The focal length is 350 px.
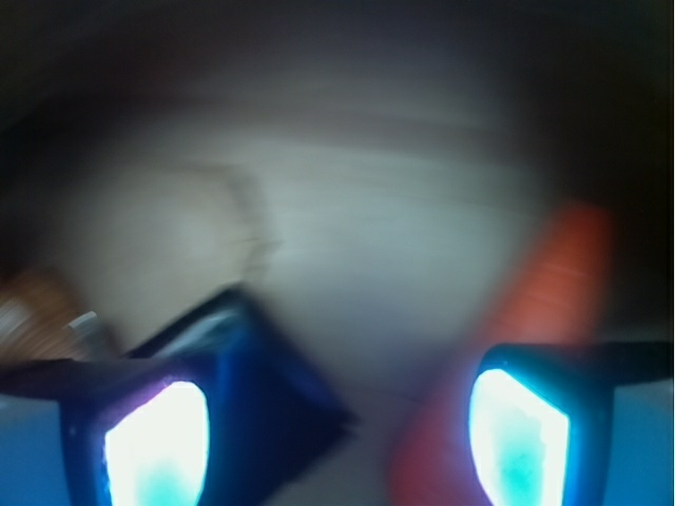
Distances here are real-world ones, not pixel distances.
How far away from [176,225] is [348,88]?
67 millimetres

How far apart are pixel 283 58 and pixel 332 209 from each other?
0.147 feet

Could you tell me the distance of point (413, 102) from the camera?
9.7cm

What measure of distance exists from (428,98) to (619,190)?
0.196ft

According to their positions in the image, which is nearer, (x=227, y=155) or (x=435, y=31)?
(x=435, y=31)

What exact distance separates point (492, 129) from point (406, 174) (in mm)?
27

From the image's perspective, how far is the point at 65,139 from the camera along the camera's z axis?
0.114m

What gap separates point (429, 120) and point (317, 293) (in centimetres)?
6.0

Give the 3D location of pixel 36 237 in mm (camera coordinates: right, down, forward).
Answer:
(-99, -7, 114)

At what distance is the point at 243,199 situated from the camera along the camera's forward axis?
0.108 metres

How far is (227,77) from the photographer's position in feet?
0.329

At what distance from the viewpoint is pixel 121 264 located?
11.0 cm

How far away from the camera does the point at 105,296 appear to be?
0.110m

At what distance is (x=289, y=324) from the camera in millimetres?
105

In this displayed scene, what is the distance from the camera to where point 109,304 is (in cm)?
11.0

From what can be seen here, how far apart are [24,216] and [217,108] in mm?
80

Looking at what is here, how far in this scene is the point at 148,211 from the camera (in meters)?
0.110

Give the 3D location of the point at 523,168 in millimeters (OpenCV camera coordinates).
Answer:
(58, -26, 98)

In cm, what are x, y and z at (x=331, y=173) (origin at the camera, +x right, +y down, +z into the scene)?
(0.3, -2.6, 10.6)
